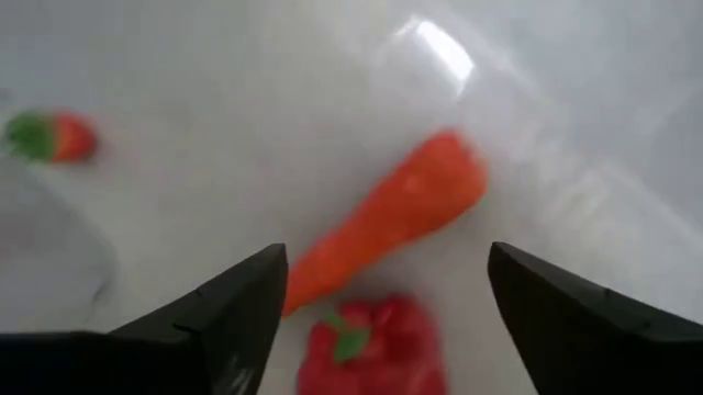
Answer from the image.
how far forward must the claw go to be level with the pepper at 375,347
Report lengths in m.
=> 0.027 m
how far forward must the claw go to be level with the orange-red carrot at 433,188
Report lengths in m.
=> 0.055 m
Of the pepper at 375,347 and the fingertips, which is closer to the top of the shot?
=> the fingertips
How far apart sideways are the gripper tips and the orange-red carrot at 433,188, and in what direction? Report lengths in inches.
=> right: 1.0 in
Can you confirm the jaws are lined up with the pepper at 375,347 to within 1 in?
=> no
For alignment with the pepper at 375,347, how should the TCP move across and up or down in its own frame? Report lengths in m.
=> left: 0.001 m; down: 0.060 m
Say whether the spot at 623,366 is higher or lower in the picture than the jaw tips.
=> lower
